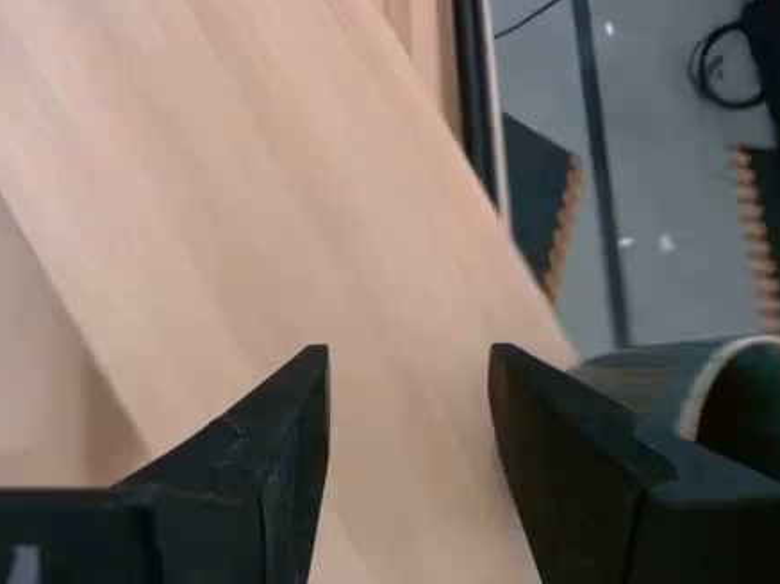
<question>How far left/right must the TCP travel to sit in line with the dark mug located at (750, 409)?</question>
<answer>0.139 m right.</answer>
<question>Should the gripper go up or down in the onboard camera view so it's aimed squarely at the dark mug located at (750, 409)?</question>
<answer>Down.</answer>
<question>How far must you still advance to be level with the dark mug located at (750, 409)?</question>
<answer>0.091 m.</answer>
